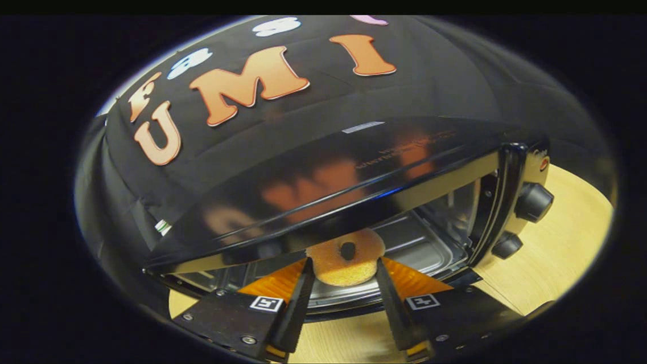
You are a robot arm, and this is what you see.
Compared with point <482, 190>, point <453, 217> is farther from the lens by 3.9 centimeters.
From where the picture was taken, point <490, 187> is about 8.1 centimeters away.
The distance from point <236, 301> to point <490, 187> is 16.0 centimeters.
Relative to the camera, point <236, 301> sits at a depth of 6.4 centimeters.
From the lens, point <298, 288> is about 9.3 centimeters away.
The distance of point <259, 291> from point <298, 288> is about 2.4 centimeters.
